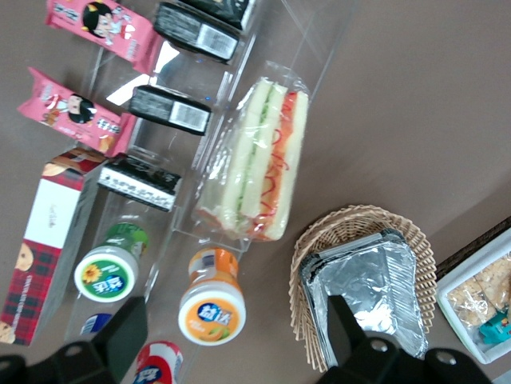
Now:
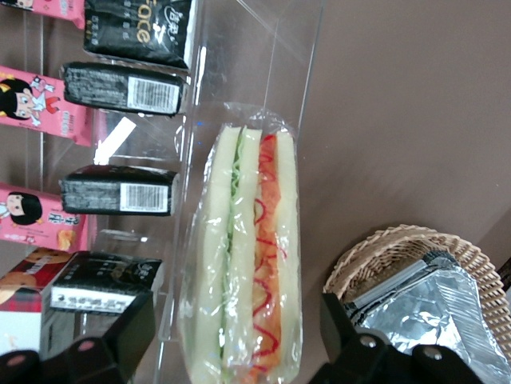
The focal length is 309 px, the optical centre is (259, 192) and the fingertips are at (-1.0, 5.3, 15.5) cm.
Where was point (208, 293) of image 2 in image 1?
[236, 172]
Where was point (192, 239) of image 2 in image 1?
[227, 145]
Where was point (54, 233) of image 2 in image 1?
[98, 136]
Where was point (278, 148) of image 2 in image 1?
[297, 102]
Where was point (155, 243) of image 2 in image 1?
[175, 165]
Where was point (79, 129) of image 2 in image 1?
[140, 57]
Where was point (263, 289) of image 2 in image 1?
[270, 182]
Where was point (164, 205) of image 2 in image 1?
[202, 126]
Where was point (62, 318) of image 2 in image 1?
[87, 207]
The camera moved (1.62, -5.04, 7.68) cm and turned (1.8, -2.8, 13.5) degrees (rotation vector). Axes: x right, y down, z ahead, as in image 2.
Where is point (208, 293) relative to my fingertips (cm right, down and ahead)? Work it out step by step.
Match in image 1: (236, 172)
Lens distortion: small
Corrected for the turn = (236, 172) rotated by (-1.8, 2.8, -13.5) degrees = (248, 186)
Shift in y = 186 - 293 = -107 px
Pixels from centre = 186 - 192 = -6 px
Depth = (focal length × move down - pixels from centre × move ahead) / shift = (309 × (-5.04) - (-6) × 7.68) / (-107) = (-1557.36 - (-46.08)) / (-107) = -1511.28 / (-107) = 14.1 cm
Right of the camera = (x - centre x) × depth / focal length = (208 - 259) × 14.1 / 309 = -2.3 cm
Down from the camera = (y - centre y) × depth / focal length = (293 - 192) × 14.1 / 309 = 4.6 cm
Offset = (right, down, depth) - fingertips = (-2.3, 4.6, 14.1) - (-1.0, 5.3, 15.5) = (-1.3, -0.7, -1.4) cm
Between the fingers? yes
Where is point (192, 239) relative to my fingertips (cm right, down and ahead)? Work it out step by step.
Match in image 1: (227, 145)
Lens distortion: small
Corrected for the turn = (227, 145) rotated by (-1.8, 2.8, -13.5) degrees = (233, 162)
Shift in y = 162 - 239 = -77 px
Pixels from centre = 162 - 192 = -30 px
Depth = (focal length × move down - pixels from centre × move ahead) / shift = (309 × (-5.04) - (-30) × 7.68) / (-77) = (-1557.36 - (-230.4)) / (-77) = -1326.96 / (-77) = 17.2 cm
Right of the camera = (x - centre x) × depth / focal length = (192 - 259) × 17.2 / 309 = -3.7 cm
Down from the camera = (y - centre y) × depth / focal length = (239 - 192) × 17.2 / 309 = 2.6 cm
Offset = (right, down, depth) - fingertips = (-3.7, 2.6, 17.2) - (-1.0, 5.3, 15.5) = (-2.7, -2.7, 1.7) cm
Between the fingers? no
